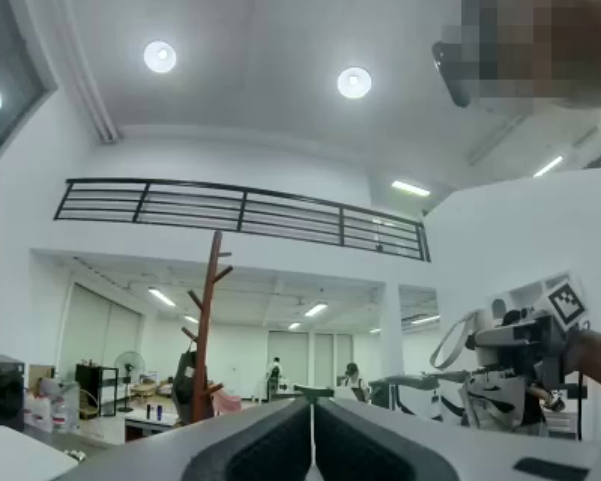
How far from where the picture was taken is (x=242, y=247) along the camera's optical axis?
2854 millimetres

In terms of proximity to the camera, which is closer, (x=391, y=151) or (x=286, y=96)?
(x=286, y=96)

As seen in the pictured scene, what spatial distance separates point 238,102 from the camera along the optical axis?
3874 millimetres

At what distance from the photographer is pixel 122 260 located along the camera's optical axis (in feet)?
8.65

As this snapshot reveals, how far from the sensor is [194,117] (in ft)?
13.00

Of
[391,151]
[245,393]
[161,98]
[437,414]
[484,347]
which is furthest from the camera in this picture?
[245,393]

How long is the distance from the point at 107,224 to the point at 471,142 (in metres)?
6.93

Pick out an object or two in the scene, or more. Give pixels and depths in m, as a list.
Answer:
- coat rack (202, 338): 0.662 m

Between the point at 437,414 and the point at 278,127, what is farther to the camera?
the point at 278,127

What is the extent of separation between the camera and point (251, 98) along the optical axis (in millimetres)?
3842

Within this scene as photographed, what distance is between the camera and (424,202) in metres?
5.91

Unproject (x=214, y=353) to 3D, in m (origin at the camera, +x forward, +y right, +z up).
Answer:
(6.665, -2.938, -3.665)

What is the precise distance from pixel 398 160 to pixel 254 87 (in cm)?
310.1

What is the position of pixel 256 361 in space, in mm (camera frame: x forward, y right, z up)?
(6810, -1542, -3997)

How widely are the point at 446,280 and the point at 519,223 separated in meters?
1.32

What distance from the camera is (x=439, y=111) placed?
390.4cm

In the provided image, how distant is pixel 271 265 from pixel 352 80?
3.03m

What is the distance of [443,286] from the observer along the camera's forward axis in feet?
9.92
